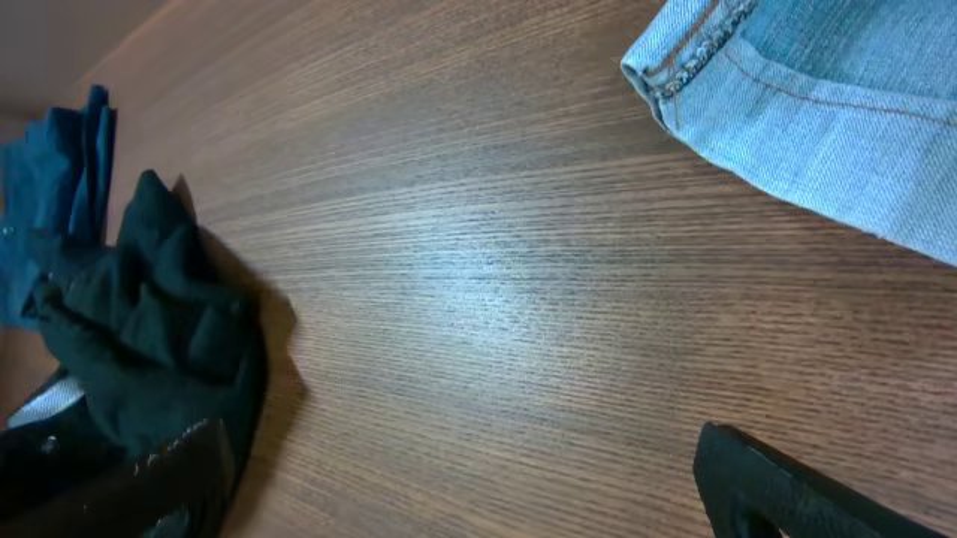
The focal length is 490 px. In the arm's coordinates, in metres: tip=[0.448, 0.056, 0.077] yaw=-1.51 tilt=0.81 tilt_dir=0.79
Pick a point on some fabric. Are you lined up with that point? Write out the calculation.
Fabric: pixel (802, 87)
Spot straight below the gripper: (619, 400)
Offset right in the image ≈ 0.060 m
Offset up in the image ≈ 0.092 m
Image right, in the arm's axes = (cos(yaw), sin(yaw)) = (cos(-1.51), sin(-1.51)) = (0.061, -0.998)
Image up, in the arm's axes = (-sin(yaw), cos(yaw)) = (0.998, 0.061)
Move = offset right × image right + offset up × image up = 0.060 × (0.061, -0.998) + 0.092 × (0.998, 0.061) = (0.095, -0.054) m
New position = tip + move = (0.448, 0.056) + (0.095, -0.054) = (0.543, 0.002) m
Distance to move = √(0.095² + (-0.054)²) = 0.109 m
Lined up (within 0.02 m)? 0.109 ≥ 0.02, so no
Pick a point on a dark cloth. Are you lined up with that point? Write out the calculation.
Dark cloth: pixel (151, 334)
Spot straight below the gripper: (619, 400)
Offset right in the image ≈ -0.293 m
Offset up in the image ≈ 0.021 m
Image right, in the arm's axes = (cos(yaw), sin(yaw)) = (cos(-1.51), sin(-1.51)) = (0.061, -0.998)
Image up, in the arm's axes = (-sin(yaw), cos(yaw)) = (0.998, 0.061)
Move = offset right × image right + offset up × image up = -0.293 × (0.061, -0.998) + 0.021 × (0.998, 0.061) = (0.003, 0.294) m
New position = tip + move = (0.448, 0.056) + (0.003, 0.294) = (0.451, 0.350) m
Distance to move = √(0.003² + 0.294²) = 0.294 m
Lined up (within 0.02 m)? 0.294 ≥ 0.02, so no
